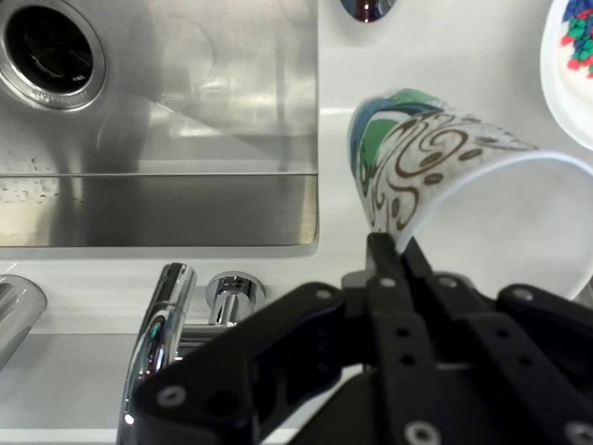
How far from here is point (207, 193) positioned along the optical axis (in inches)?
20.45

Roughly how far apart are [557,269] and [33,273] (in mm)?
417

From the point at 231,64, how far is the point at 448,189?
0.39 meters

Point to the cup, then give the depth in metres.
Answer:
[483, 201], 0.197 metres

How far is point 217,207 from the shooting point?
1.615 ft

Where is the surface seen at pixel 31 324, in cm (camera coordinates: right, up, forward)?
(-23.8, -9.2, 41.3)

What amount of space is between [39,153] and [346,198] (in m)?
0.39

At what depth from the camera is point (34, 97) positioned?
0.51 metres

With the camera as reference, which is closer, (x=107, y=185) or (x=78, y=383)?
(x=78, y=383)

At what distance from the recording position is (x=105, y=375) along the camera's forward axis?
0.41m

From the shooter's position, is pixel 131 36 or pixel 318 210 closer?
pixel 318 210

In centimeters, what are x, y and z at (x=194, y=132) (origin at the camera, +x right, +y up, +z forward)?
(-11.7, 10.3, 52.4)

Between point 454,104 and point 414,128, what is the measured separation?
0.17m

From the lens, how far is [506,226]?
19.6cm

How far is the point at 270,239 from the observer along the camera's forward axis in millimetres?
433

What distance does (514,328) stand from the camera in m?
0.10

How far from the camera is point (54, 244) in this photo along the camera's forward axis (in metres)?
0.43

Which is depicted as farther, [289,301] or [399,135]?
[399,135]
